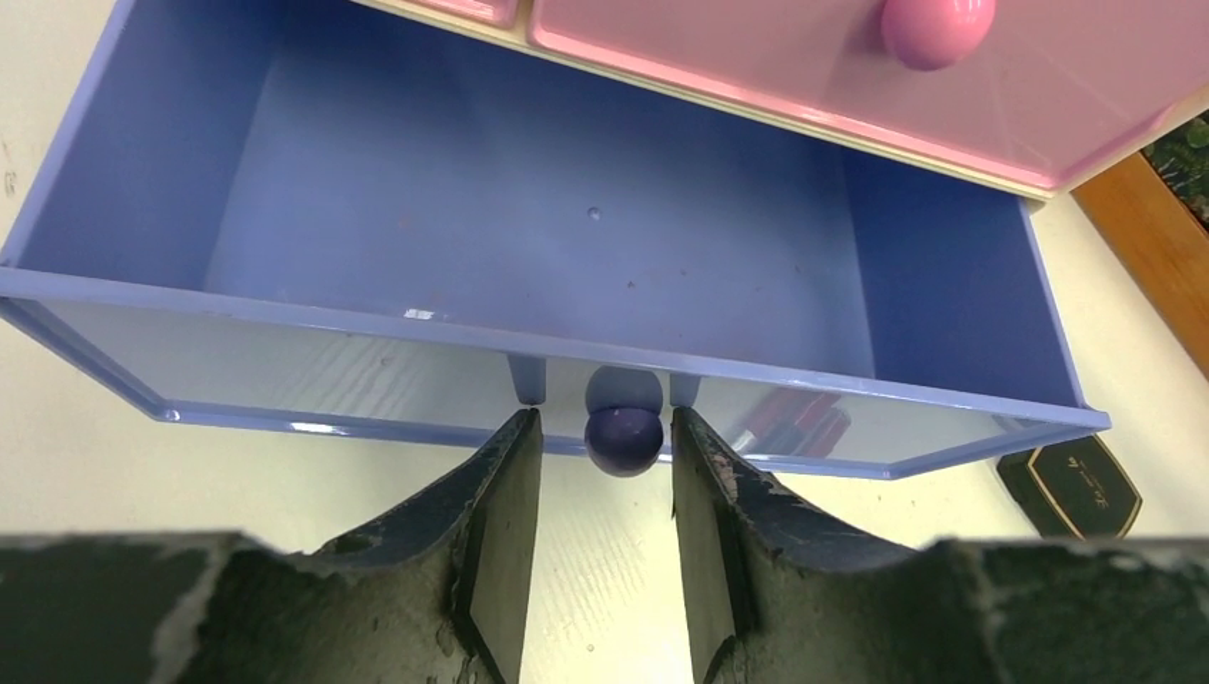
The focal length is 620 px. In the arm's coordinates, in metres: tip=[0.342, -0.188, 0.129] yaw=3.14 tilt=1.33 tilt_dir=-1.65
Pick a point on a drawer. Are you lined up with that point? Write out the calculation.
Drawer: pixel (375, 228)
Spot straight below the gripper: (606, 421)
Error right in the image: about -0.064 m
Error up in the image: about 0.067 m
Image right, in the arm's axes = (cos(yaw), sin(yaw)) = (cos(3.14), sin(3.14)) = (-1.000, 0.002)
Image up, in the arm's axes = (-sin(yaw), cos(yaw)) = (-0.002, -1.000)
Move = error right * image right + error up * image up = -0.064 * (-1.000, 0.002) + 0.067 * (-0.002, -1.000) = (0.064, -0.067) m
Goal = tip + move = (0.342, -0.188) + (0.064, -0.067) = (0.406, -0.255) m
Length of the move = sqrt(0.064^2 + (-0.067)^2) = 0.093 m
Lined up (within 0.02 m)? 0.093 >= 0.02, so no
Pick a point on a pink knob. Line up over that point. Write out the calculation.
Pink knob: pixel (934, 29)
Spot straight below the gripper: (606, 421)
Error right in the image: about 0.045 m
Error up in the image: about 0.060 m
Image right, in the arm's axes = (cos(yaw), sin(yaw)) = (cos(3.14), sin(3.14)) = (-1.000, 0.002)
Image up, in the arm's axes = (-sin(yaw), cos(yaw)) = (-0.002, -1.000)
Move = error right * image right + error up * image up = 0.045 * (-1.000, 0.002) + 0.060 * (-0.002, -1.000) = (-0.045, -0.060) m
Goal = tip + move = (0.342, -0.188) + (-0.045, -0.060) = (0.297, -0.248) m
Length of the move = sqrt((-0.045)^2 + (-0.060)^2) = 0.075 m
Lined up to begin with (within 0.02 m)? 0.075 >= 0.02, so no
